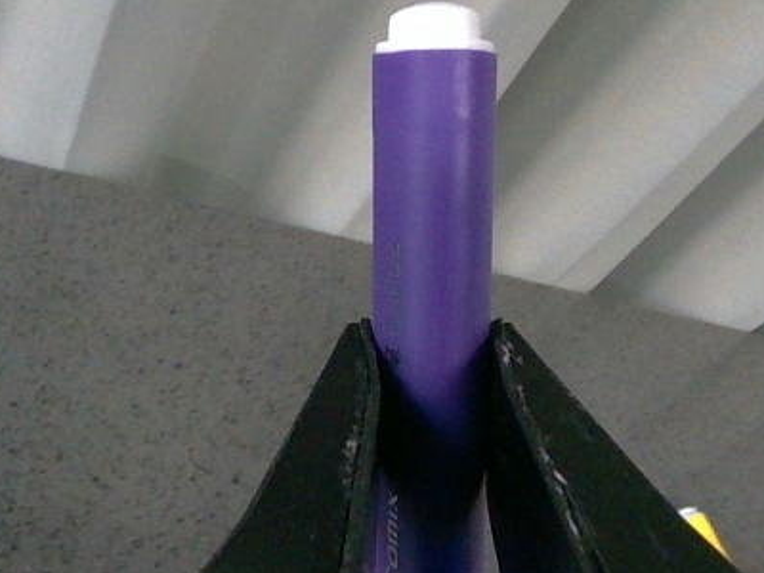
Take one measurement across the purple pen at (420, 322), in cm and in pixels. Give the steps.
Physical size ≈ 1.4 cm
Endpoints: (372, 321), (487, 324)
Apparent size = √((487 - 372)² + (324 - 321)²) = 115 px
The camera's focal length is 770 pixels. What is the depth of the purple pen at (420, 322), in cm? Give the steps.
Distance from the camera = focal length × physical size / apparent size = 770 × 1.4 / 115 = 9.4 cm
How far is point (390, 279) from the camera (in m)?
0.090
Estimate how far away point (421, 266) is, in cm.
8.7
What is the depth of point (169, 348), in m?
0.324
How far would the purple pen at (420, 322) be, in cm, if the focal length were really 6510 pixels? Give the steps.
Distance from the camera = focal length × physical size / apparent size = 6510 × 1.4 / 115 = 79.3 cm
